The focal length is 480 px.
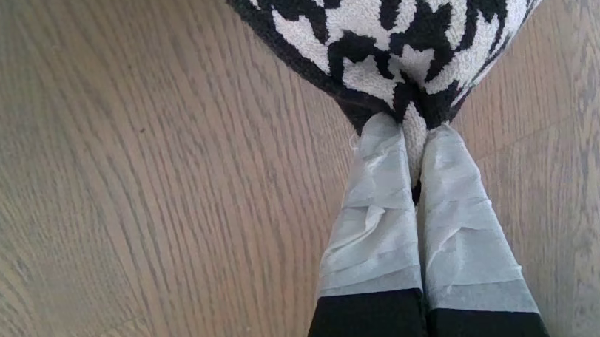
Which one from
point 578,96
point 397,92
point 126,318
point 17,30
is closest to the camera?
point 397,92

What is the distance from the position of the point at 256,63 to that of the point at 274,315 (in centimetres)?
17.1

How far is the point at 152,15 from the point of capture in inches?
9.93

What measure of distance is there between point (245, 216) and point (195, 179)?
41 mm

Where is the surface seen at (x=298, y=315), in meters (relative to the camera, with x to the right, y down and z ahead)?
(0.000, 0.104, 0.344)

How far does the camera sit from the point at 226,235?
0.303 m

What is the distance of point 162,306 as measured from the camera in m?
0.300

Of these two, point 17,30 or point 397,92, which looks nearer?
point 397,92

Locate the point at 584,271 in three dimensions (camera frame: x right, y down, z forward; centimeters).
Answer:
(31.3, 11.4, 49.4)

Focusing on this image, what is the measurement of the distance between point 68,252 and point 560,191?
0.408 m

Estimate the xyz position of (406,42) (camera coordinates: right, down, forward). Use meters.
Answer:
(0.022, -0.027, 0.098)

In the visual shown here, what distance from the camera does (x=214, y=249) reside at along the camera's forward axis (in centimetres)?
30.4

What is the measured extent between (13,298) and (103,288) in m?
0.041

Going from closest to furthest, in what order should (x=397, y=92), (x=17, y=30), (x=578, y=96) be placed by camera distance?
(x=397, y=92), (x=17, y=30), (x=578, y=96)

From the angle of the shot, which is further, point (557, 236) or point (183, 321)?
point (557, 236)

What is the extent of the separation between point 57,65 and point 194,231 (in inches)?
4.51

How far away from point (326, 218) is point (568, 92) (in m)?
0.256

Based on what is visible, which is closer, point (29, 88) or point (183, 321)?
point (29, 88)

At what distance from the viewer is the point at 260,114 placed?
0.291 m

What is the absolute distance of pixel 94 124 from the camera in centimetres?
25.6

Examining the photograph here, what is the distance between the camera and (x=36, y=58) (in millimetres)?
238

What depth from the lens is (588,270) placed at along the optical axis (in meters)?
0.497

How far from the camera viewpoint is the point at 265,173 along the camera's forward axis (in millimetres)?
303
